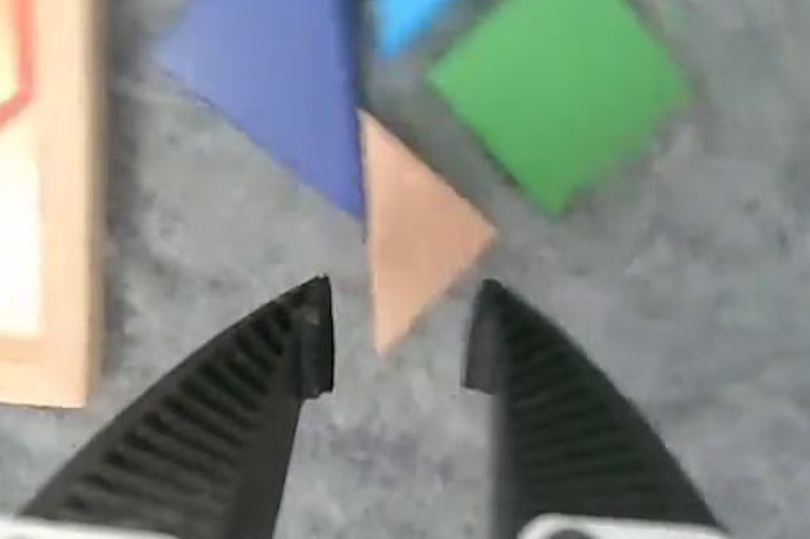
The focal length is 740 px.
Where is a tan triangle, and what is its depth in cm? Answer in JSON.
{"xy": [414, 231], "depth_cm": 14.0}
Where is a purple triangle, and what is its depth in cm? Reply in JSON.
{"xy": [282, 56], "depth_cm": 13.1}
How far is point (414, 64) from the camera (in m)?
0.140
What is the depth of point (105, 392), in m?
0.157
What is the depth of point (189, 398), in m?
0.096
